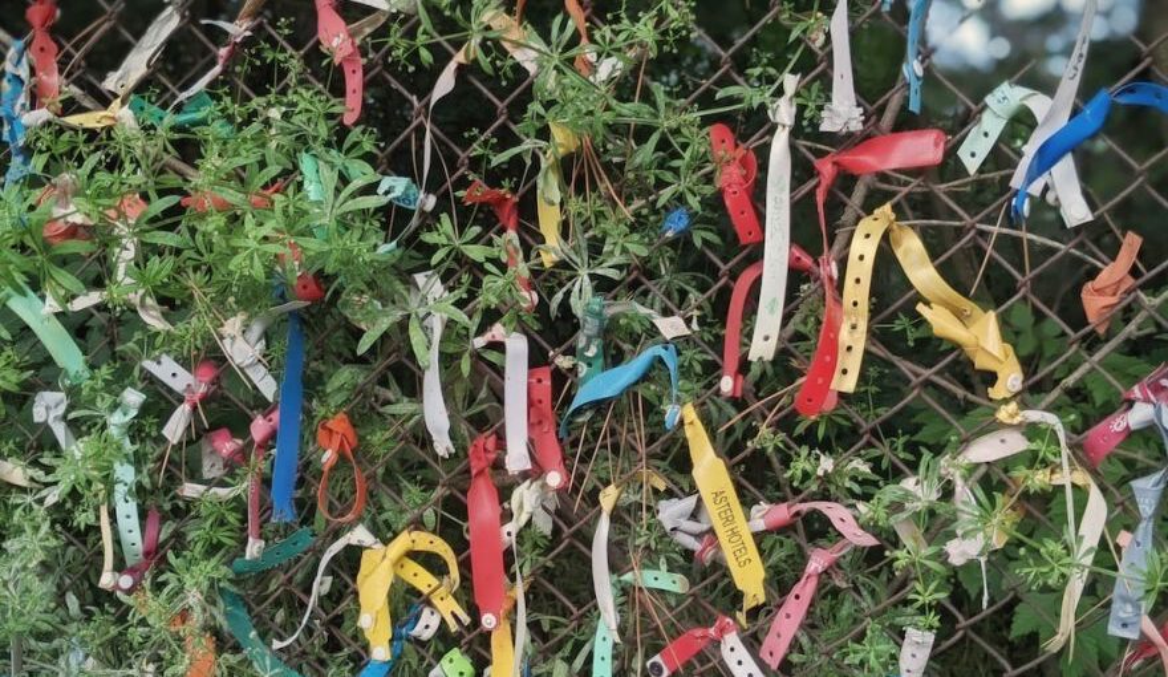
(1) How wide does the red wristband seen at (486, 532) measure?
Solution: 0.8 inches
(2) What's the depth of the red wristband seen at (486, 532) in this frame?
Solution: 36.8 inches
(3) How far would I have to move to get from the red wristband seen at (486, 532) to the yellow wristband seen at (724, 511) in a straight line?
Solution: 5.5 inches
